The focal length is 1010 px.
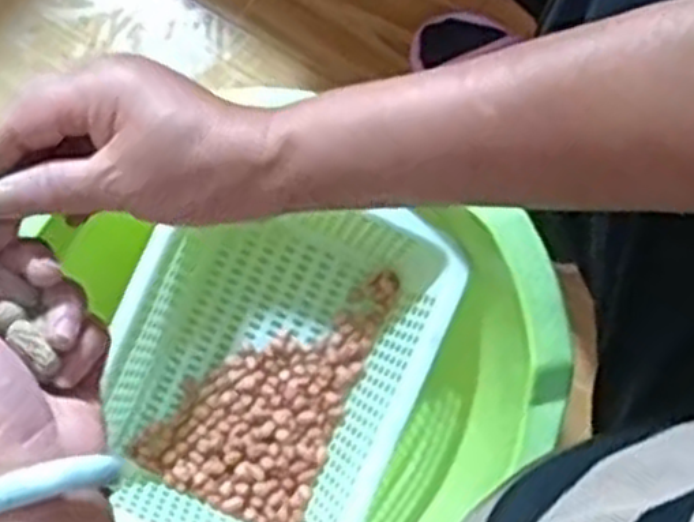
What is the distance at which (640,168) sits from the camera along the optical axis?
1.242 ft

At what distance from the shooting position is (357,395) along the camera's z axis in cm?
78.5

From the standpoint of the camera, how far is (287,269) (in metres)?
0.812

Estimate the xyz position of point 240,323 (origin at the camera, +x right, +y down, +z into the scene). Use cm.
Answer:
(-8.5, 5.0, 80.2)

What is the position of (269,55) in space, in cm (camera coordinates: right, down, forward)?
(-6.9, -18.3, 89.5)

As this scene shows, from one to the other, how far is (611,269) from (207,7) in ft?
1.701

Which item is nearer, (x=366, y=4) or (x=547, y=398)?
(x=547, y=398)

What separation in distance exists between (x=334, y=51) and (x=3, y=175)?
0.522 meters

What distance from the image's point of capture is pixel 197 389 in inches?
31.09

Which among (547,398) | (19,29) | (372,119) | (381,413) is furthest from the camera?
(19,29)

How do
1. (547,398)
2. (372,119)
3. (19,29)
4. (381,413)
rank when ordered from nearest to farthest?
(372,119)
(547,398)
(381,413)
(19,29)

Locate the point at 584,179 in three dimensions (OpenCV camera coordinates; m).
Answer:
(0.089, -0.031, 0.388)

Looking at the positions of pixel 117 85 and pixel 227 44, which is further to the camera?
pixel 227 44

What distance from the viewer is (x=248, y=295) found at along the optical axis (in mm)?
806

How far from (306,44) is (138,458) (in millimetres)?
387

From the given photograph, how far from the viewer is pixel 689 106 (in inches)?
14.01

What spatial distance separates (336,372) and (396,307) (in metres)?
0.070

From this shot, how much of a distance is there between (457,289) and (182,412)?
236 mm

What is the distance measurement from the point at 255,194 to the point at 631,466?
18.1 centimetres

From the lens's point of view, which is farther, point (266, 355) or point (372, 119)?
point (266, 355)

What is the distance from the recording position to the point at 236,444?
0.786 meters

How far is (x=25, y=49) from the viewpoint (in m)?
0.878

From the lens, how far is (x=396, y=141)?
388 mm
